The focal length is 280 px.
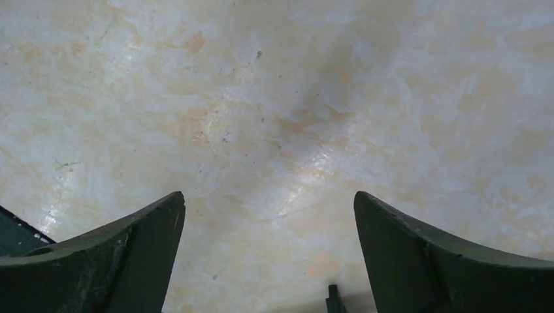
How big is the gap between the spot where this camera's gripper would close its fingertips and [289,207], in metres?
0.132

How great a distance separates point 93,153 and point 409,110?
0.999 ft

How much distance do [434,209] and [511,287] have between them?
0.238 metres

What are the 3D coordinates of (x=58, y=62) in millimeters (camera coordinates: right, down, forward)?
(-205, -90, 262)

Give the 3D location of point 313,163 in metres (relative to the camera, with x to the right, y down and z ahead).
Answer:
(0.034, 0.004, 0.262)

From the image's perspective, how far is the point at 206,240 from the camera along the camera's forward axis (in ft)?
0.977

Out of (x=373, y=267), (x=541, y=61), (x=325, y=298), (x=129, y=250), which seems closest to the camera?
(x=129, y=250)

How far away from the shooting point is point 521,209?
0.832 ft

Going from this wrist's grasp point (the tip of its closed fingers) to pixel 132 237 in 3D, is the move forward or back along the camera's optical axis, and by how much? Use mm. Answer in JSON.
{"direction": "back", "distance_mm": 57}

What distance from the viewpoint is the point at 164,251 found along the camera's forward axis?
0.391 feet

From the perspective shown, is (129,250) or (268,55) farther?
(268,55)

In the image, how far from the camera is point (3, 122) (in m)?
0.285

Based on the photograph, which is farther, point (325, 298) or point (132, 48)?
point (325, 298)

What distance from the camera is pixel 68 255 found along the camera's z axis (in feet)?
0.209

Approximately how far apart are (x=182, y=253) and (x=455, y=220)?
27.8 centimetres

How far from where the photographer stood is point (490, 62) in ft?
0.735

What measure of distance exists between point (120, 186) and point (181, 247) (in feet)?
0.298

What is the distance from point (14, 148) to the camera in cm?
29.2

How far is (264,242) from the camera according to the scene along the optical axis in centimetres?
29.1

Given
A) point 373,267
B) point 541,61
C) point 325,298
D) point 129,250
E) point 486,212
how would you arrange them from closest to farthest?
point 129,250 < point 373,267 < point 541,61 < point 486,212 < point 325,298

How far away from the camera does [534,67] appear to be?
0.222 meters

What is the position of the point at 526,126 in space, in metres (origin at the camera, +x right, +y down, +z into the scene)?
(0.209, -0.027, 0.234)

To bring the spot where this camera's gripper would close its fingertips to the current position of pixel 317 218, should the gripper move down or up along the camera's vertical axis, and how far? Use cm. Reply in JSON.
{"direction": "down", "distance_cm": 3.8}

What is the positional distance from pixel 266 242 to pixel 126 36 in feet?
0.770

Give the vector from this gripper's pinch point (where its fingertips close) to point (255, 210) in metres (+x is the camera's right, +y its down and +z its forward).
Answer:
(-0.017, 0.032, 0.133)

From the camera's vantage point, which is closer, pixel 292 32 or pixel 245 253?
pixel 292 32

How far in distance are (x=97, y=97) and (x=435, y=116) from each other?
309mm
